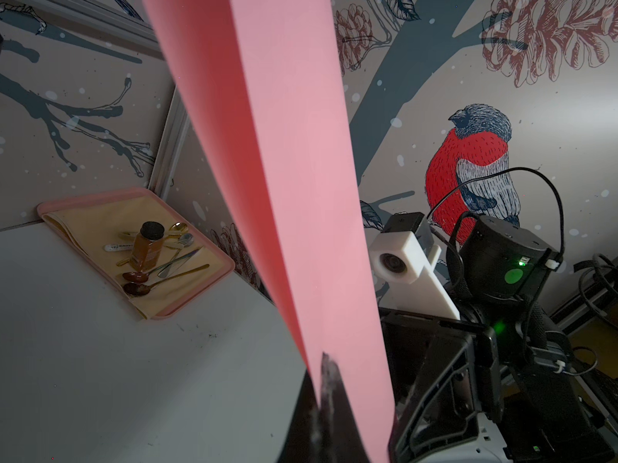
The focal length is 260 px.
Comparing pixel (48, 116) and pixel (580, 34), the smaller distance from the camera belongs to pixel (580, 34).
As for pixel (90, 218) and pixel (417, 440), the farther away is pixel (90, 218).
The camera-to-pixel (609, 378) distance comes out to 471 millimetres.
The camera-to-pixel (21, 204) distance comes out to 569 millimetres.
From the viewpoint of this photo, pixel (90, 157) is 643 millimetres away.
